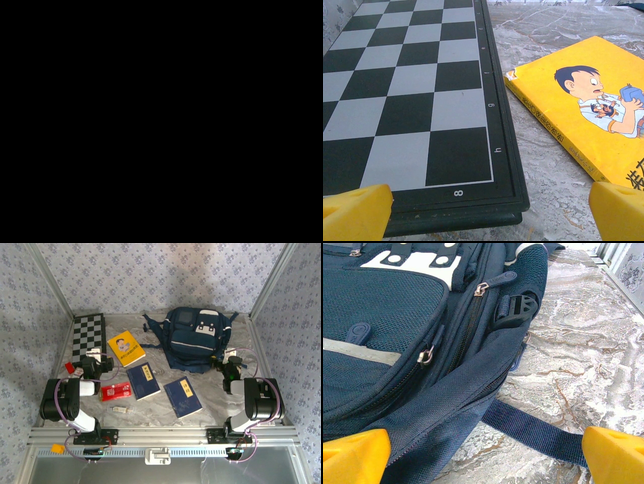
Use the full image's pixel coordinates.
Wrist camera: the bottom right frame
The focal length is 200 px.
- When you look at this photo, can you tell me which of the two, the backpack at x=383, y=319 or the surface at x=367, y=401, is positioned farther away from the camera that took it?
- The backpack at x=383, y=319
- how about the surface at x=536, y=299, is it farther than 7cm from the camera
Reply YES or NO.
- YES
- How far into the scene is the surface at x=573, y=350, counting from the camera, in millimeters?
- Approx. 206mm
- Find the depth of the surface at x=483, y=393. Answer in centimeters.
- Approx. 12.6cm
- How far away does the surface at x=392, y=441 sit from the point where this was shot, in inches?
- Approx. 3.7in
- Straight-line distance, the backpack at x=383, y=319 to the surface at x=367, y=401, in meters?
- Approx. 0.062m
